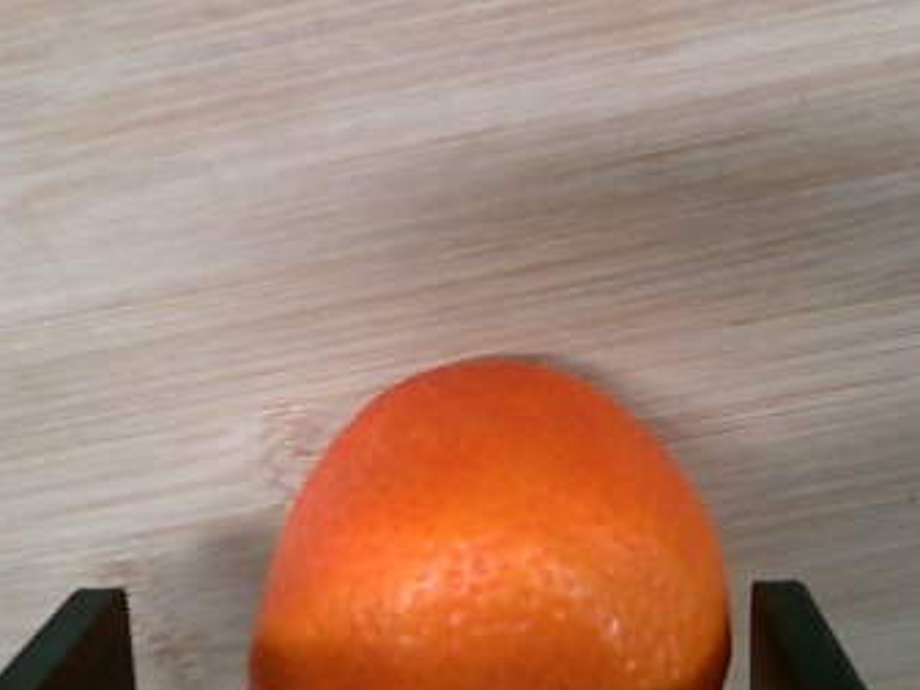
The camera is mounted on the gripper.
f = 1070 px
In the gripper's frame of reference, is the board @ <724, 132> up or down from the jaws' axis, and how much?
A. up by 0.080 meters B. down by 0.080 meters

A.

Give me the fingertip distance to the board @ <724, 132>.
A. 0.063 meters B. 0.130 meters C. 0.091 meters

C.

